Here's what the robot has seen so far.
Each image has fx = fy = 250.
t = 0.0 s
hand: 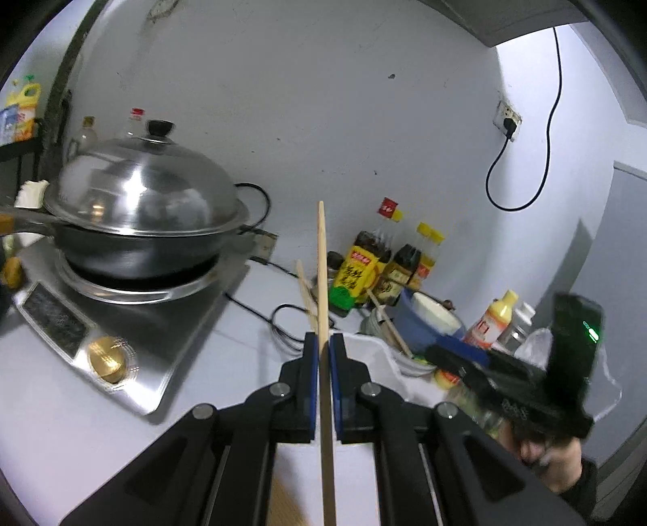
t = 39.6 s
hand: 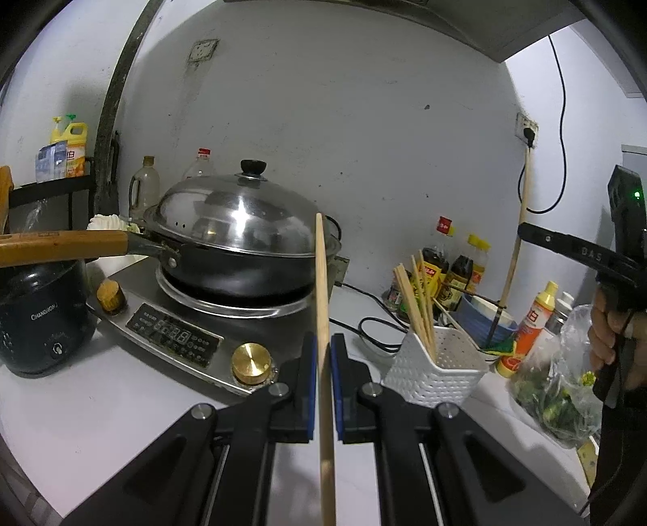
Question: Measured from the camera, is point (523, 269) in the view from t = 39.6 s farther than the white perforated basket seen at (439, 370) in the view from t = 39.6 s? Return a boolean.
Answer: true

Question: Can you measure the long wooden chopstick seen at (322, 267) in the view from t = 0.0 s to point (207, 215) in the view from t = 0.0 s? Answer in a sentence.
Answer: distance from the long wooden chopstick seen at (322, 267) in the view from t = 0.0 s to point (207, 215) in the view from t = 0.0 s is roughly 177 millimetres

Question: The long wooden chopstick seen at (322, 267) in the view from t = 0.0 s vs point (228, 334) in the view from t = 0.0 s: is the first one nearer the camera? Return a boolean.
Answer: true

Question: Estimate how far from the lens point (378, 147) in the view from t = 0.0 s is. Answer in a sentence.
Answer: The image puts point (378, 147) in the view from t = 0.0 s at a depth of 490 millimetres.

